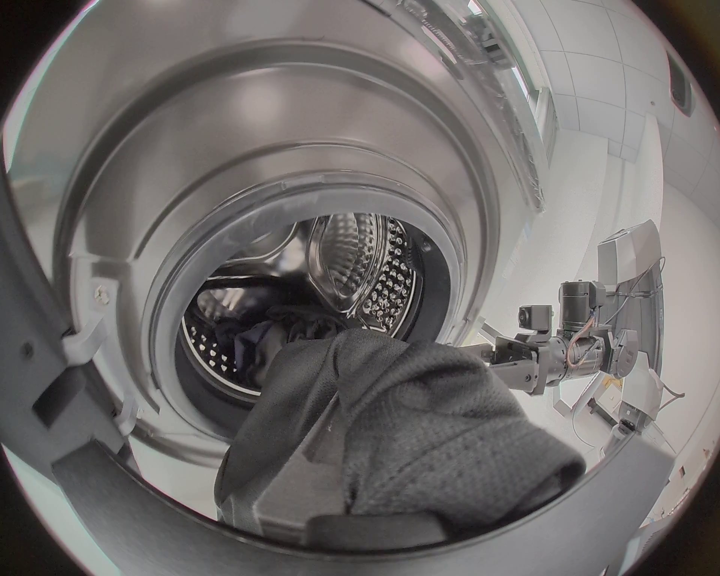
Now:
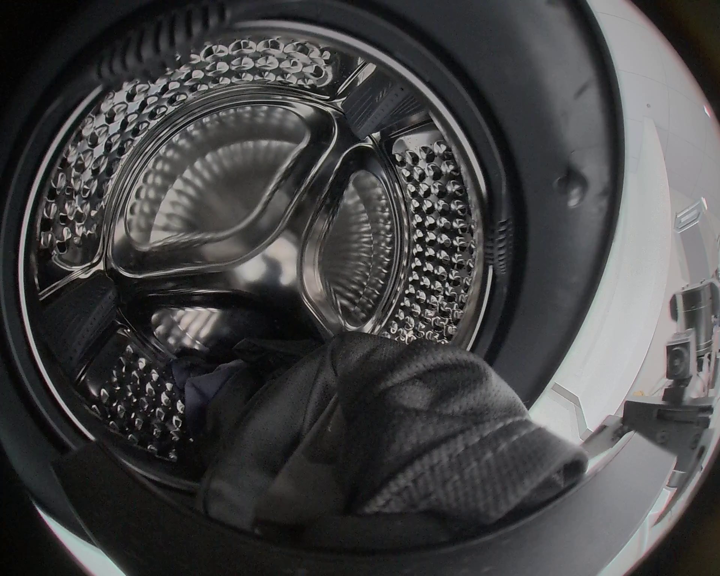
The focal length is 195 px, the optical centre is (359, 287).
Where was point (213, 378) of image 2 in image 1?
[254, 332]
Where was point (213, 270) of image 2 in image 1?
[245, 263]
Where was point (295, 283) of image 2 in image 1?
[302, 268]
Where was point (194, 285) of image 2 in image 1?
[231, 274]
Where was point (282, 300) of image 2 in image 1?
[293, 279]
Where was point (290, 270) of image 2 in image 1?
[297, 260]
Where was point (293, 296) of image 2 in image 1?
[301, 276]
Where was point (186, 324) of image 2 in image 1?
[224, 301]
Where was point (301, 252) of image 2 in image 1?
[304, 248]
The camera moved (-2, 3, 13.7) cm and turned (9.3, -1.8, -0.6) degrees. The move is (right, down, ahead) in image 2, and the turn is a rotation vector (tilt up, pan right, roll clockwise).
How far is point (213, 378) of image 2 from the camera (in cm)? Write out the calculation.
In image 1: (254, 332)
Lens distortion: too large to triangulate
Estimated depth: about 17.0 cm
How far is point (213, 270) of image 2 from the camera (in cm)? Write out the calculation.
In image 1: (245, 263)
Lens distortion: too large to triangulate
Estimated depth: about 21.8 cm
